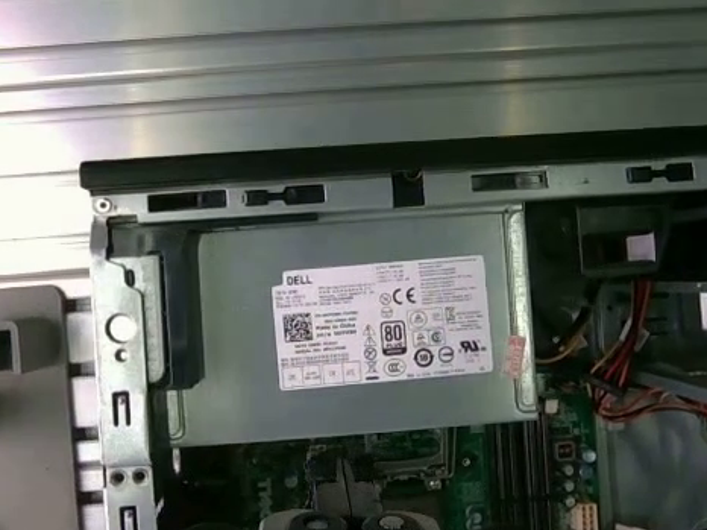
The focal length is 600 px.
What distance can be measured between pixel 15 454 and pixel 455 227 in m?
0.299

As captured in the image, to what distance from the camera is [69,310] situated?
1.158 ft

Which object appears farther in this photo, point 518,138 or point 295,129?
point 295,129

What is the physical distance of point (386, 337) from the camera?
0.712ft

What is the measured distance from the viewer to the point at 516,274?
0.730 feet

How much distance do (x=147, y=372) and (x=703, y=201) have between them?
261mm

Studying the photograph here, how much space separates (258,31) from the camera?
369 millimetres

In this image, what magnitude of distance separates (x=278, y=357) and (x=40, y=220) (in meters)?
0.224

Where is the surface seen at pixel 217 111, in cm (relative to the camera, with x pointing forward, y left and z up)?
(36.5, 8.4, 9.5)

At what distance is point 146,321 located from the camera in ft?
0.639

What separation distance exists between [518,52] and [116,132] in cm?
25.6

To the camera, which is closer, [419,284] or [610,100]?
[419,284]

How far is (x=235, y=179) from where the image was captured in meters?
0.202

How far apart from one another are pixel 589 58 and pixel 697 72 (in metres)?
0.071

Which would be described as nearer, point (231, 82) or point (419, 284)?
point (419, 284)

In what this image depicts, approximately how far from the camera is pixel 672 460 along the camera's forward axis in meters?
0.388

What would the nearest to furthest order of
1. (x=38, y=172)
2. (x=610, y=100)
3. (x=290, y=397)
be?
(x=290, y=397)
(x=38, y=172)
(x=610, y=100)

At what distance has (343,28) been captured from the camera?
375 mm

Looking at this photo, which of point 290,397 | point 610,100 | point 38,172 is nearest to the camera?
point 290,397

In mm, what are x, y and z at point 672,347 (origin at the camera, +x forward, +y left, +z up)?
(378, -193, -50)

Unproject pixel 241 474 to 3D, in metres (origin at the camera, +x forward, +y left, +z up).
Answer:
(0.346, 0.065, -0.123)

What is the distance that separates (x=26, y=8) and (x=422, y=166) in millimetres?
296

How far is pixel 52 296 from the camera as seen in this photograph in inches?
13.72
